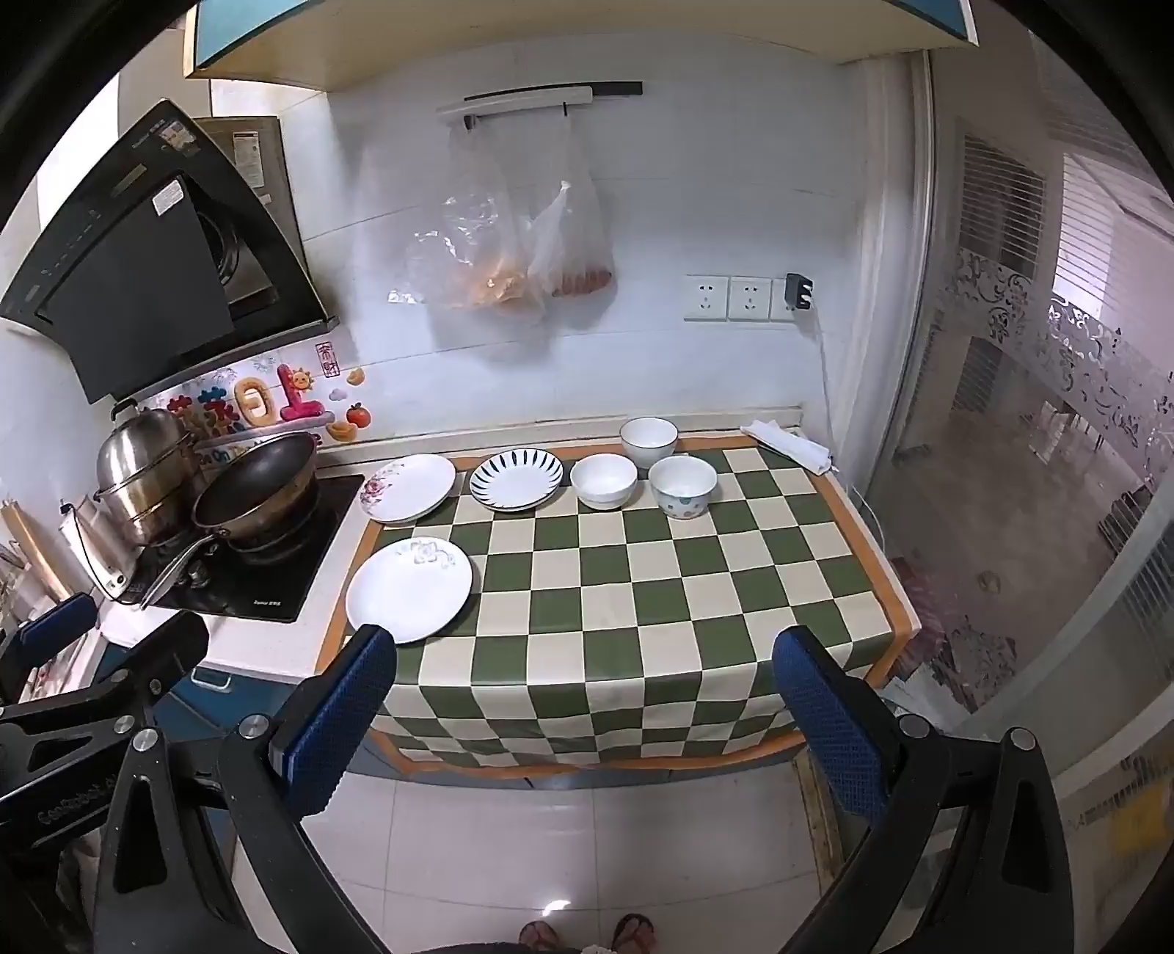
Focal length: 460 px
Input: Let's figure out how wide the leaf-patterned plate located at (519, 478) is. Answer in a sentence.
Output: The true width of the leaf-patterned plate located at (519, 478) is 7.1 in.
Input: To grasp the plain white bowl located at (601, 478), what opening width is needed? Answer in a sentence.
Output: The plain white bowl located at (601, 478) is roughly 4.6 in across.
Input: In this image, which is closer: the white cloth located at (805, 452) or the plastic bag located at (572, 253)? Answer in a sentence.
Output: From the camera's viewpoint, the closer of the white cloth located at (805, 452) and the plastic bag located at (572, 253) is the plastic bag.
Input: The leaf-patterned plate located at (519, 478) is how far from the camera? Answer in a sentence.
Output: Looking through the camera, the leaf-patterned plate located at (519, 478) is about 34.7 in away.
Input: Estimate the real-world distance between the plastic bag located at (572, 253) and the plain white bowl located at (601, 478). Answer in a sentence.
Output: The real-world distance between the plastic bag located at (572, 253) and the plain white bowl located at (601, 478) is approximately 15.5 in.
